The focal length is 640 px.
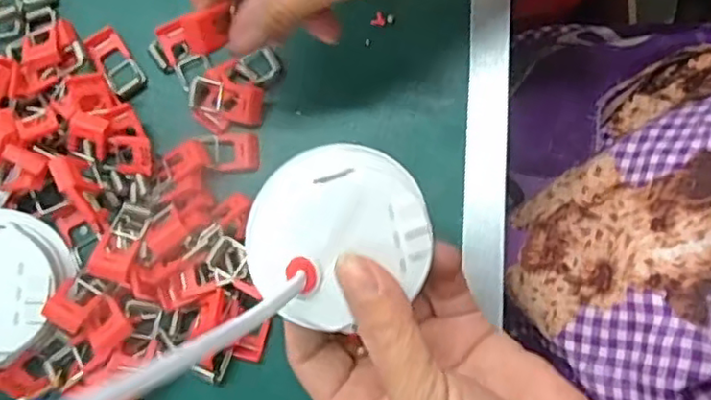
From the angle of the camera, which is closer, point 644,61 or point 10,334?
point 10,334

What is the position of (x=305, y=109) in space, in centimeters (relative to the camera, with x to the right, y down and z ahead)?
(-2.5, -4.6, 32.4)

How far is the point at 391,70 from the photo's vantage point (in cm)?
32.7

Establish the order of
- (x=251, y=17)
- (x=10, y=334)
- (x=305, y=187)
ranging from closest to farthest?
1. (x=305, y=187)
2. (x=251, y=17)
3. (x=10, y=334)

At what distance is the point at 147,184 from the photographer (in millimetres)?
312

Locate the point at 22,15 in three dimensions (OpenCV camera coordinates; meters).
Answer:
(-0.172, -0.095, 0.333)

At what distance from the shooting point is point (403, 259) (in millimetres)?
241

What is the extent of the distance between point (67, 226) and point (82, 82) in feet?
0.233

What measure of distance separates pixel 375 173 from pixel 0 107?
201mm

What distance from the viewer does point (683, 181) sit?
0.995ft

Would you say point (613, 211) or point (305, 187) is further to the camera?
point (613, 211)

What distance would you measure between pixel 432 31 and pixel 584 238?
0.134 meters

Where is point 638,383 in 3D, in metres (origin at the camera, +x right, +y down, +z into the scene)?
(0.129, 0.083, 0.295)

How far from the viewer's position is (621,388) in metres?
0.304

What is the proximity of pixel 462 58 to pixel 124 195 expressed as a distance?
0.600 feet

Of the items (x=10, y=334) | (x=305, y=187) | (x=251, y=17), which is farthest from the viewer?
(x=10, y=334)

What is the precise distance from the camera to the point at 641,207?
12.43 inches

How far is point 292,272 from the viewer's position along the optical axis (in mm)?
224

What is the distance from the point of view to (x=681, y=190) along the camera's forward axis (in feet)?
0.989

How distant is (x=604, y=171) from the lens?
0.339 m

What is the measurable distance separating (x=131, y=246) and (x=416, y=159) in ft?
0.464

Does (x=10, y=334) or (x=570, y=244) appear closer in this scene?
(x=10, y=334)

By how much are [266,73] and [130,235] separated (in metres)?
0.103
